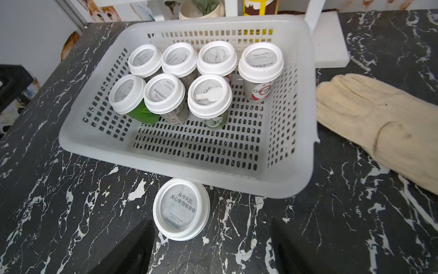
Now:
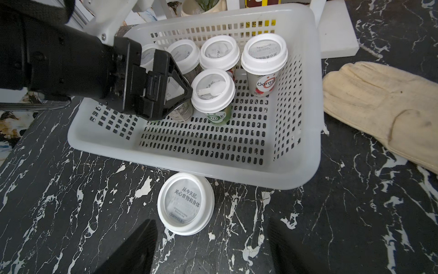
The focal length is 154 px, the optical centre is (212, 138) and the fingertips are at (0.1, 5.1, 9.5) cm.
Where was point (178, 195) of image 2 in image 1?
[174, 200]
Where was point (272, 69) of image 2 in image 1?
[268, 78]
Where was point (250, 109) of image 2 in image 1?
[245, 114]
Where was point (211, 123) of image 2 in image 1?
[207, 127]
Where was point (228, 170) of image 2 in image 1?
[224, 178]
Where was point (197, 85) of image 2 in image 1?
[195, 90]
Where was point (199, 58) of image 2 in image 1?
[196, 62]
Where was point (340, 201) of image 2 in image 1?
[329, 207]
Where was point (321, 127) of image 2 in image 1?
[314, 139]
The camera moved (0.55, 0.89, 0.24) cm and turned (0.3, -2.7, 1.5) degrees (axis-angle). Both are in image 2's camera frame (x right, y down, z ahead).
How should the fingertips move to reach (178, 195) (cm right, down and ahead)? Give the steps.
Same point in image 1: (174, 200)
Lens distortion: small
Corrected for the turn = (174, 200) rotated by (-0.3, 2.7, -1.5) degrees = (183, 201)
Disparity in y = 201 - 195 = 6 px, too small to triangulate
Estimated depth ≈ 19.8 cm
Right of the camera ≈ -4.3 cm
Down from the camera ≈ 6.8 cm
From the fingertips = (right, down, depth) - fingertips = (-4.3, 6.8, 19.8) - (0.1, 5.1, 9.5) = (-4.4, 1.7, 10.3) cm
Would the fingertips close on that exact spot? no
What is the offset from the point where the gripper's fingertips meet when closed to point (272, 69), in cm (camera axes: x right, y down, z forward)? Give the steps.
Same point in image 1: (268, 78)
Lens distortion: small
Corrected for the turn = (268, 78) rotated by (-0.3, 2.7, -1.5) degrees = (275, 76)
Disparity in y = 76 - 69 = 7 px, too small to triangulate
Estimated depth ≈ 23.2 cm
Right of the camera ≈ 9.1 cm
Down from the camera ≈ -9.8 cm
From the fingertips = (right, down, depth) - fingertips = (9.1, -9.8, 23.2) - (0.1, 5.1, 9.5) = (9.0, -14.9, 13.7) cm
Would the fingertips close on that exact spot? no
